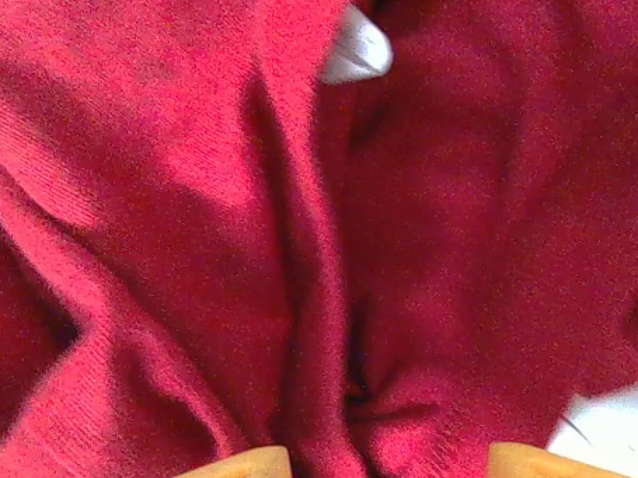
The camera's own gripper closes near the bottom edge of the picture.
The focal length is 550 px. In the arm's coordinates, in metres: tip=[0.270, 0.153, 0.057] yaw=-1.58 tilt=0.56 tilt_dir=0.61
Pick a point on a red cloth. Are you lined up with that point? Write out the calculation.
Red cloth: pixel (205, 254)
Going straight down, the gripper lands at: (439, 418)
Error right in the image: about -0.042 m
Error up in the image: about 0.039 m
Image right, in the arm's axes = (cos(yaw), sin(yaw)) = (cos(-1.58), sin(-1.58)) = (-0.009, -1.000)
Image up, in the arm's axes = (-sin(yaw), cos(yaw)) = (1.000, -0.009)
Move = error right * image right + error up * image up = -0.042 * (-0.009, -1.000) + 0.039 * (1.000, -0.009) = (0.039, 0.042) m
Target = tip + move = (0.270, 0.153) + (0.039, 0.042) = (0.309, 0.195) m
Length of the move = sqrt(0.039^2 + 0.042^2) = 0.057 m
Lined up (within 0.02 m)? 0.057 >= 0.02, so no
